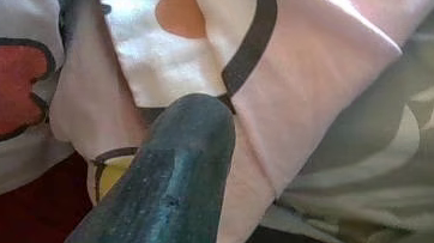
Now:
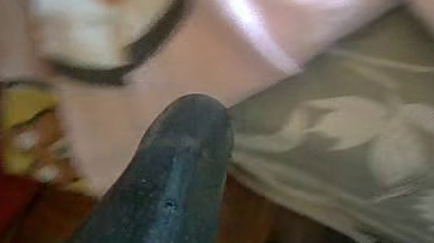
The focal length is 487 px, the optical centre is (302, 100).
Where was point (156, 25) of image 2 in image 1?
[247, 41]
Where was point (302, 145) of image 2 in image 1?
[420, 153]
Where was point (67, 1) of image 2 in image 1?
[153, 49]
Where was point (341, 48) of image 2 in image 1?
[430, 29]
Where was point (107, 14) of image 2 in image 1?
[195, 48]
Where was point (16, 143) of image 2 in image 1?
hidden
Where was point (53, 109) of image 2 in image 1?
hidden
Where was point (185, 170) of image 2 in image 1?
on the gripper
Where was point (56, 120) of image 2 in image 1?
hidden
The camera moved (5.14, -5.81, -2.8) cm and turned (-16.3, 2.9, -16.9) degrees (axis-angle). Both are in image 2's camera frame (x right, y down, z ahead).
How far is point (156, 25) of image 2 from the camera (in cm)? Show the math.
Match in image 1: (247, 41)
Lens distortion: small
Corrected for the turn = (247, 41) rotated by (16.3, -2.9, 16.9) degrees = (259, -127)
Shift in y = -127 - 25 = -152 px
Pixels from centre = -127 - 100 = -227 px
Depth = (focal length * move down - pixels from centre * move ahead) / shift = (487 * (-5.81) - (-227) * (-2.8)) / (-152) = (-2829.47 - 635.6) / (-152) = -3465.07 / (-152) = 22.8 cm
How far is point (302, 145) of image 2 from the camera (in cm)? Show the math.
Match in image 1: (420, 153)
Lens distortion: small
Corrected for the turn = (420, 153) rotated by (16.3, -2.9, 16.9) degrees = (394, 44)
Shift in y = 44 - 145 = -101 px
Pixels from centre = 44 - 100 = -56 px
Depth = (focal length * move down - pixels from centre * move ahead) / shift = (487 * (-5.81) - (-56) * (-2.8)) / (-101) = (-2829.47 - 156.8) / (-101) = -2986.27 / (-101) = 29.6 cm
